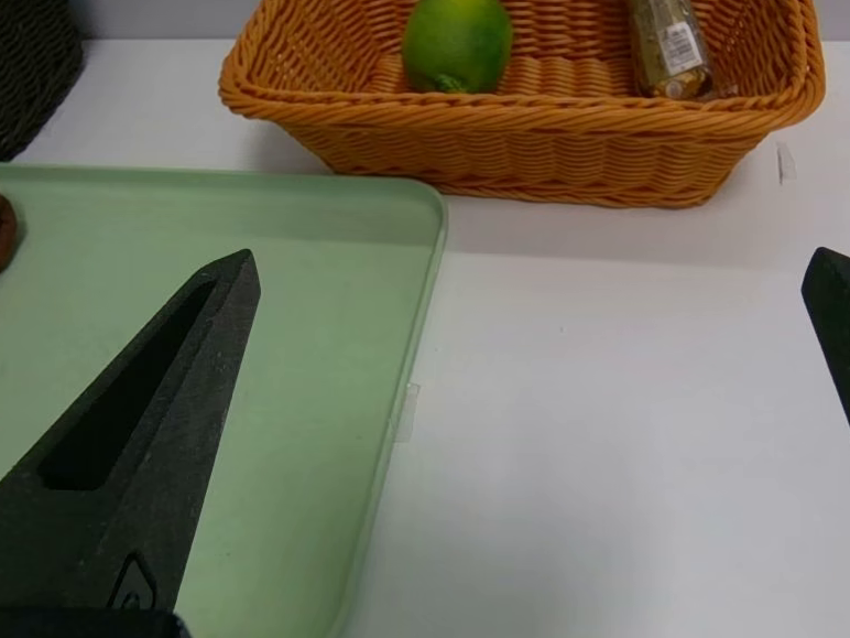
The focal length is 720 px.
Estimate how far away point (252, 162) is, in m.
0.466
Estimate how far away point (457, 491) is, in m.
0.307
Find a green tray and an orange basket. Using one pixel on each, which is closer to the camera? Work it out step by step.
Green tray: pixel (126, 228), depth ≈ 43.3 cm
Orange basket: pixel (562, 140), depth ≈ 35.1 cm
Comparison: 35.1 < 43.3
Closer: orange basket
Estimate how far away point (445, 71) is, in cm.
40.9
